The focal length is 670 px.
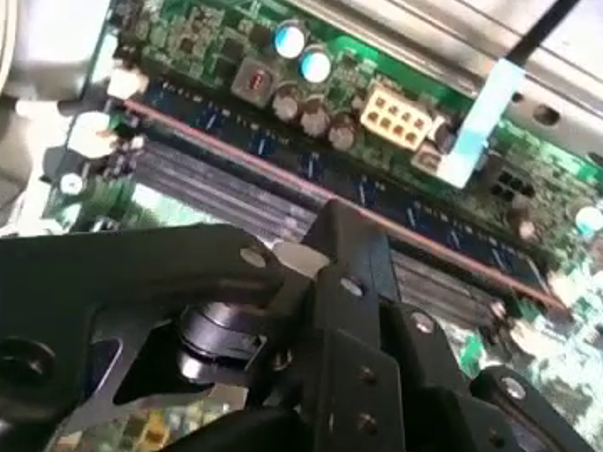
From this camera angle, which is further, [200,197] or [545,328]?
[545,328]

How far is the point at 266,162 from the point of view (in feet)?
0.592

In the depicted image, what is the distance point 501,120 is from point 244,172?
0.259ft

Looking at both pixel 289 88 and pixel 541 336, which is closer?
pixel 289 88

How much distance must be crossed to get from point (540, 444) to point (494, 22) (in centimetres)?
14.0

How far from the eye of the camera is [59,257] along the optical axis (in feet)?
0.289

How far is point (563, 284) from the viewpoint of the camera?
0.676 feet

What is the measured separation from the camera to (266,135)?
0.622 ft

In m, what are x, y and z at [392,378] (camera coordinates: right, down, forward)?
(0.013, 0.022, 0.092)

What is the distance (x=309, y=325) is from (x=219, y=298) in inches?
0.58

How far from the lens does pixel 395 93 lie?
7.56 inches

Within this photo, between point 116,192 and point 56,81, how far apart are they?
0.125 feet

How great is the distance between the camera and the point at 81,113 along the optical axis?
0.642ft

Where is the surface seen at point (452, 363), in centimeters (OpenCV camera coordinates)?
(2.6, 2.4, 11.2)

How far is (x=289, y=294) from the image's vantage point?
11.7cm

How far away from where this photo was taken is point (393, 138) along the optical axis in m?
0.192

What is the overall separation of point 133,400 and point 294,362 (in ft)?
0.081

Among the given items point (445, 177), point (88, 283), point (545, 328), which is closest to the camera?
point (88, 283)

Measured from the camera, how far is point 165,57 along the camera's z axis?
0.636 ft

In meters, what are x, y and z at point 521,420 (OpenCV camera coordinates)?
(0.036, 0.032, 0.105)

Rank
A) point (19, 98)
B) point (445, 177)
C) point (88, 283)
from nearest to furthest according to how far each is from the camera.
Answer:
point (88, 283) → point (445, 177) → point (19, 98)

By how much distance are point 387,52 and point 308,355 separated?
0.410 ft

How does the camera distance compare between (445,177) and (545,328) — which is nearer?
(445,177)
